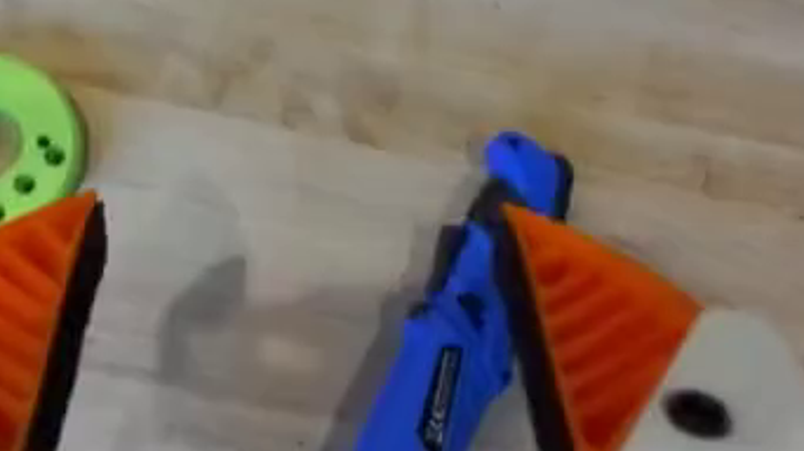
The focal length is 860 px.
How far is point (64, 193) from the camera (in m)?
0.41
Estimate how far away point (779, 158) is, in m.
0.46
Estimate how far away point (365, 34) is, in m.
0.45
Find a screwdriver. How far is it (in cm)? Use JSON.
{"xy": [452, 367], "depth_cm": 37.8}
